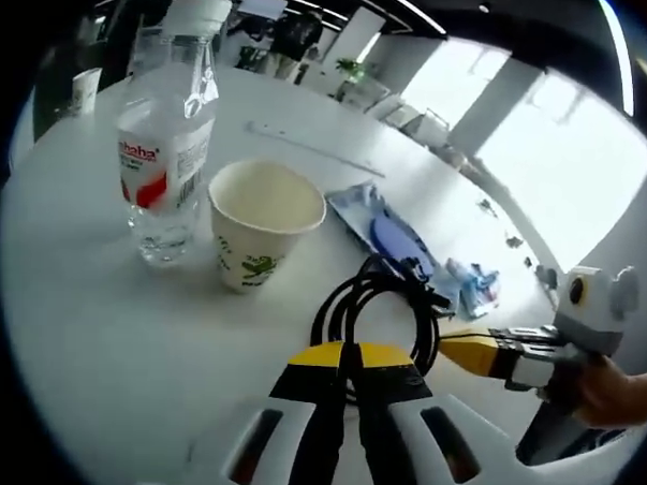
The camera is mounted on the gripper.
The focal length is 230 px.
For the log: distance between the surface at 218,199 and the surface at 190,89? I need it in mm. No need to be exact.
67 mm
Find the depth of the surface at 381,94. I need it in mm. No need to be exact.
It's roughly 2466 mm from the lens.
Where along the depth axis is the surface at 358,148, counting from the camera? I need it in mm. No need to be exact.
About 509 mm from the camera.
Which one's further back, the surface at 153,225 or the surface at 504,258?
The surface at 504,258 is deeper.
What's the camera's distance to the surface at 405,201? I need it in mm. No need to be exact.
It's about 424 mm away.
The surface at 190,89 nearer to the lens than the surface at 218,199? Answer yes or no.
yes
